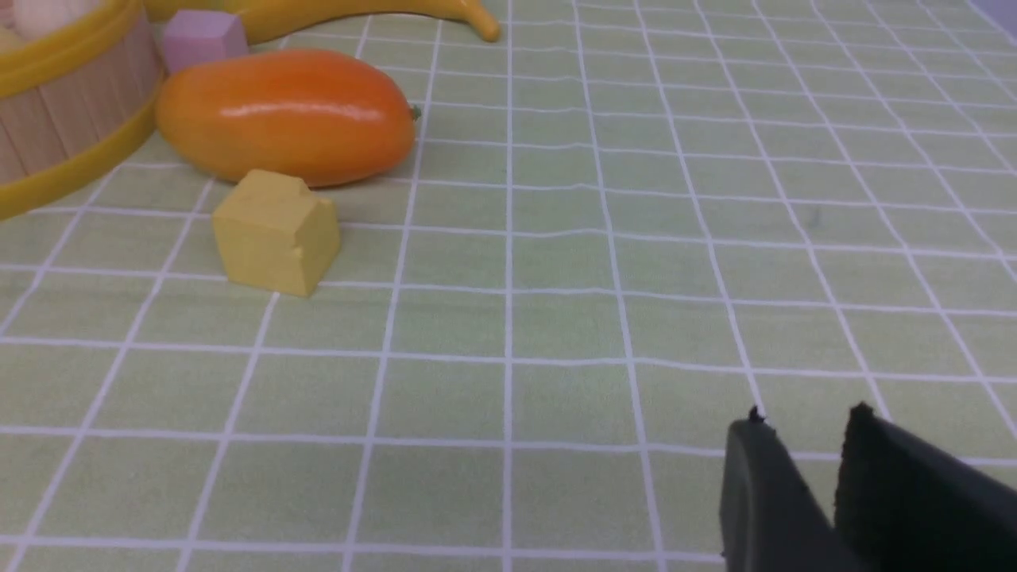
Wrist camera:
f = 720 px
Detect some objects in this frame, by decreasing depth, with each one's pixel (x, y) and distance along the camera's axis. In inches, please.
- purple block: [191, 38], 15.0 in
- round wooden bowl: [77, 100], 12.7 in
- orange toy vegetable: [320, 117], 12.6 in
- yellow wooden block: [272, 233], 10.9 in

